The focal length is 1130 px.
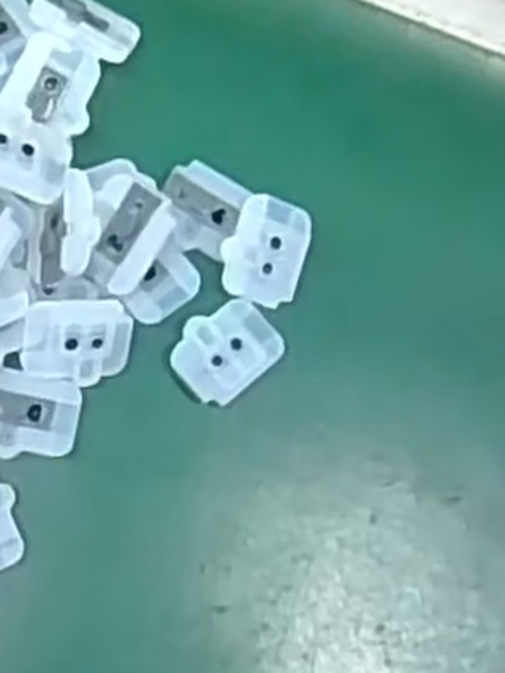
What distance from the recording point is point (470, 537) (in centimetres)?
23.6

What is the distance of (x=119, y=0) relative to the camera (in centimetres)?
23.9

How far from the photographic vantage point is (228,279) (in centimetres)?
23.0

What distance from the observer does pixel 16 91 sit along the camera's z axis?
22.0 cm

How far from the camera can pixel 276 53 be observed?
0.25 metres

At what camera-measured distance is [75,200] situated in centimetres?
21.4

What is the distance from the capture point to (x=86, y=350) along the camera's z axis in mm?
218

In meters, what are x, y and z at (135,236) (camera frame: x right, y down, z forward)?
(-0.023, -0.019, 0.217)

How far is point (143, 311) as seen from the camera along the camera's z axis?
0.729ft

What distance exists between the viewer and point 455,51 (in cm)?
25.5

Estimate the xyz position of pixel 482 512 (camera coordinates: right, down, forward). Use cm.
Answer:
(4.7, 3.7, 23.7)

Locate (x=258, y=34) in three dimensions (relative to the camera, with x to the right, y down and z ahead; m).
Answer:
(0.001, -0.064, 0.245)
